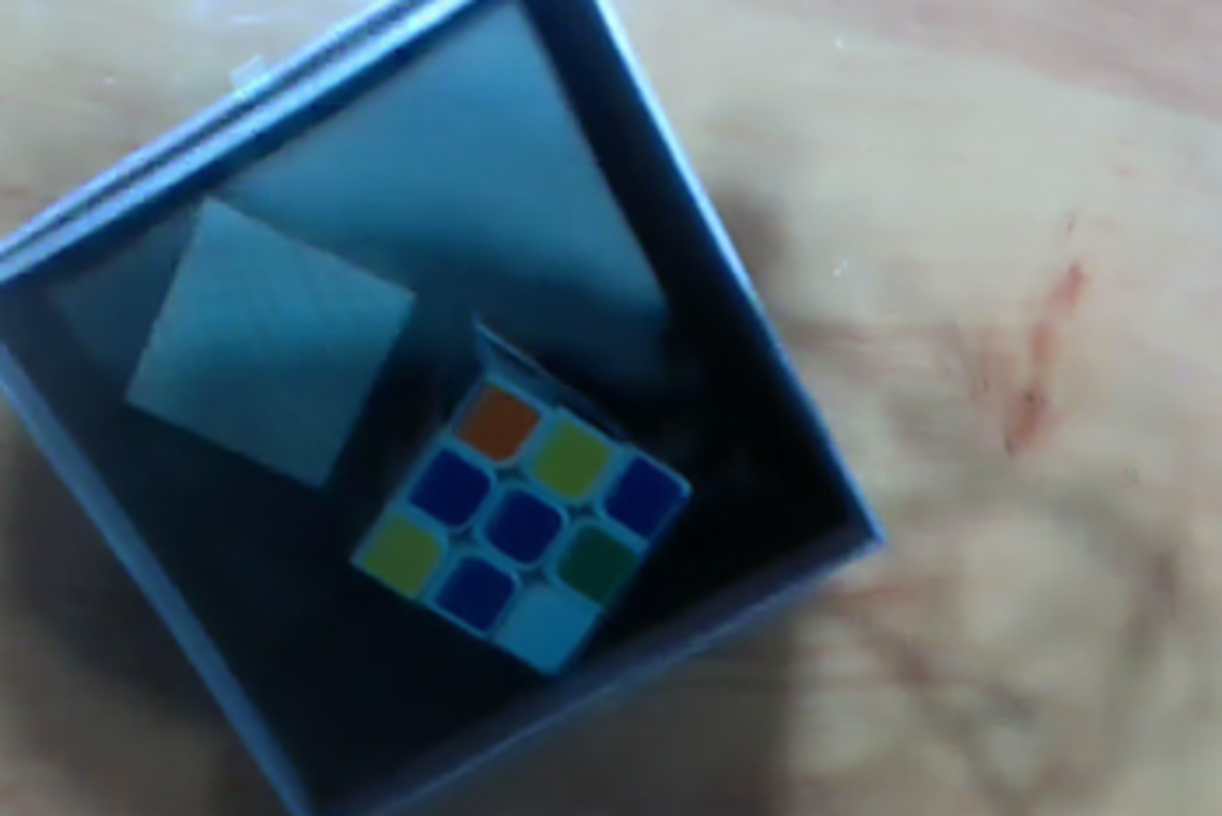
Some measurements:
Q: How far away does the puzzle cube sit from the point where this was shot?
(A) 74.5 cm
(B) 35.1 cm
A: (B) 35.1 cm
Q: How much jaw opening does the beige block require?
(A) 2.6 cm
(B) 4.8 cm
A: (B) 4.8 cm
